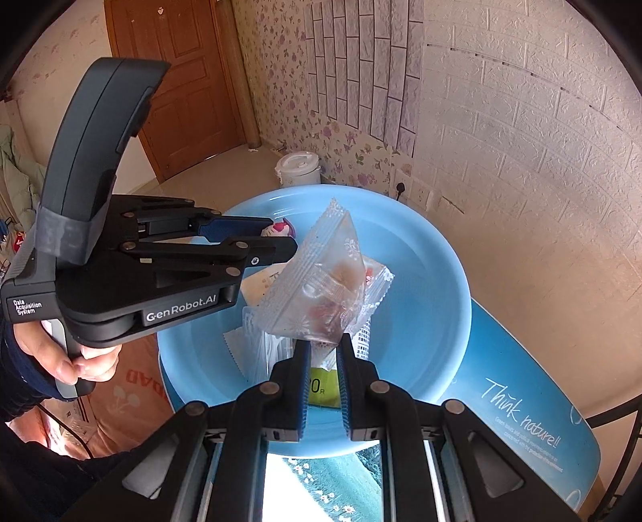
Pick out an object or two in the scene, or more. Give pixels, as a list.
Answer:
- clear snack packet [321,288]

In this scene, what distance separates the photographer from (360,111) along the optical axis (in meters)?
0.80

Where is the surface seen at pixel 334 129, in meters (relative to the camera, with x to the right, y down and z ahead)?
(0.061, -0.694, 1.020)

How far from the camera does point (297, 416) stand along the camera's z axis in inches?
2.65

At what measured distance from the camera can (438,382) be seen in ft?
0.42

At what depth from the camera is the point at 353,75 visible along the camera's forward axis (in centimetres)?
69.8

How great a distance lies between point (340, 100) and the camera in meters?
0.86

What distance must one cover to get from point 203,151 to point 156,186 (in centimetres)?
55.0

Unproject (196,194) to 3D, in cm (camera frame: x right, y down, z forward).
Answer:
(-92.0, -60.2, 157.1)

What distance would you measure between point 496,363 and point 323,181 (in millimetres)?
1355

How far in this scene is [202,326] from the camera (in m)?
0.22

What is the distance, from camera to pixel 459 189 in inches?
24.85

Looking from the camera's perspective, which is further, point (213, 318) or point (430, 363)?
point (213, 318)

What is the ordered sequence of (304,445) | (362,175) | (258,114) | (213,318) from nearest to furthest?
1. (304,445)
2. (213,318)
3. (362,175)
4. (258,114)

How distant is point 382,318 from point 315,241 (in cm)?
17.4

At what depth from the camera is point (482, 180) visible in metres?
0.54

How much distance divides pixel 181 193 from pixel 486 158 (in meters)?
1.93

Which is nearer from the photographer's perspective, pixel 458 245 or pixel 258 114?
pixel 458 245
